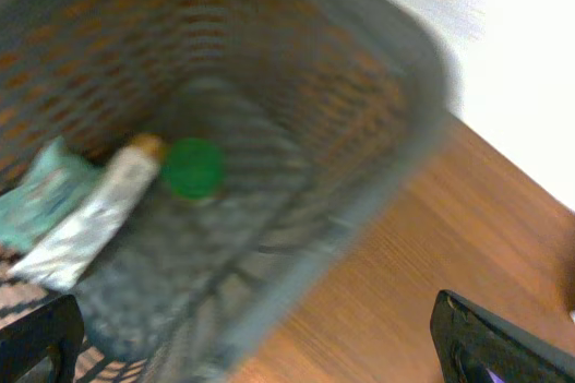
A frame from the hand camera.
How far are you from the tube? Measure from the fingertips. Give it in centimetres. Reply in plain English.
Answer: Looks like 36.1cm.
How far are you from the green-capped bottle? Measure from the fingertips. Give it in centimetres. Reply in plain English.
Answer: Looks like 31.5cm.
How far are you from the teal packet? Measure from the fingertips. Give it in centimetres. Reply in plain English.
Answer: Looks like 37.6cm.
